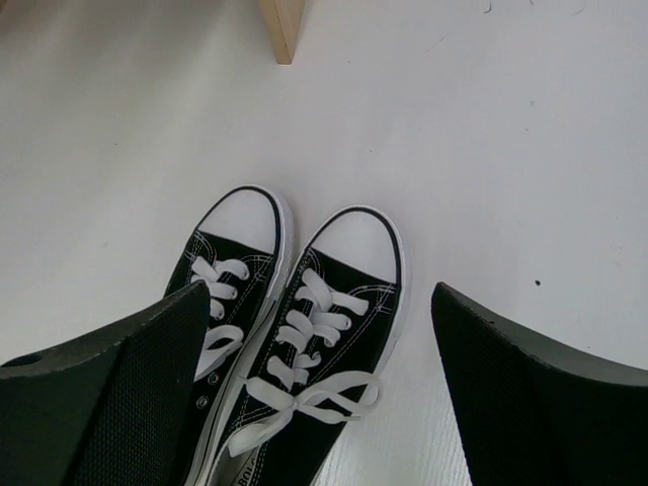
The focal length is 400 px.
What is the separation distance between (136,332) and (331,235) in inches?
8.30

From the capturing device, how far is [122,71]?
0.432m

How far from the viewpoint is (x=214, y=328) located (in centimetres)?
25.5

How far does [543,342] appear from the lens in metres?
0.090

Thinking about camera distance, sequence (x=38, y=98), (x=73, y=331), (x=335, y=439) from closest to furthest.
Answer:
(x=335, y=439) → (x=73, y=331) → (x=38, y=98)

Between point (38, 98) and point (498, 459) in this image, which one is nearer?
point (498, 459)

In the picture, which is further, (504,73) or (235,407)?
(504,73)

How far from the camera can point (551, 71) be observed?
365 millimetres

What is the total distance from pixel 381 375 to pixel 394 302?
59 mm

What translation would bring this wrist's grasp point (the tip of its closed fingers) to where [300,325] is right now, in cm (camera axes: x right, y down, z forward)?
(-1.3, 3.4, 10.1)

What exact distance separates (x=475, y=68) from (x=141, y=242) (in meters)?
0.353

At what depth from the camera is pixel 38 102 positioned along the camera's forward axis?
432 millimetres

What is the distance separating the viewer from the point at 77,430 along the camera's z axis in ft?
0.232

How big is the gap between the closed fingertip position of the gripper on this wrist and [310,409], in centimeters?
11.6

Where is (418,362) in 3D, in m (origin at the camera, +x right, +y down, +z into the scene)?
(0.070, 0.090, 0.297)

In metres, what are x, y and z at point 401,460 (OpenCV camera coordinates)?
(0.054, 0.154, 0.278)

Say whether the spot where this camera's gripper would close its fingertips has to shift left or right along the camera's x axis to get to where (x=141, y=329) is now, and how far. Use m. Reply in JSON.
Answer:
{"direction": "left", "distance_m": 0.042}

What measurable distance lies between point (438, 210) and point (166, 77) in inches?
12.46

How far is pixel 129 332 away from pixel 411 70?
0.371 metres

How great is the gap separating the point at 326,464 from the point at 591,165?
1.052 feet

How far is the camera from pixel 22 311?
0.351 metres

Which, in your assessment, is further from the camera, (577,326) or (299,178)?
(299,178)

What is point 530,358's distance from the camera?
3.08 inches

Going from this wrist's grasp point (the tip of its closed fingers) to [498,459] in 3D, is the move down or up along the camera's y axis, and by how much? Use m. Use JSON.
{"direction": "down", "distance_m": 0.032}

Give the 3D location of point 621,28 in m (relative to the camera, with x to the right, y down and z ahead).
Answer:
(0.279, -0.202, 0.371)

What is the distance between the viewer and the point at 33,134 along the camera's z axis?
0.418m

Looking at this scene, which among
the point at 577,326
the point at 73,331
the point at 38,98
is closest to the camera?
the point at 577,326
